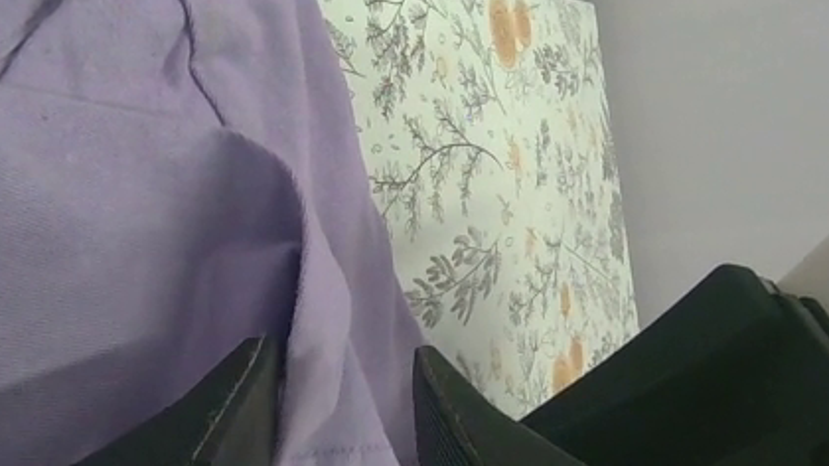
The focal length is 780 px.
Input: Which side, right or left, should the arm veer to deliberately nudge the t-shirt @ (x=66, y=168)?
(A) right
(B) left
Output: (B)
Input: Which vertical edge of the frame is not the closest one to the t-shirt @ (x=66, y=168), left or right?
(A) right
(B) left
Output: (A)
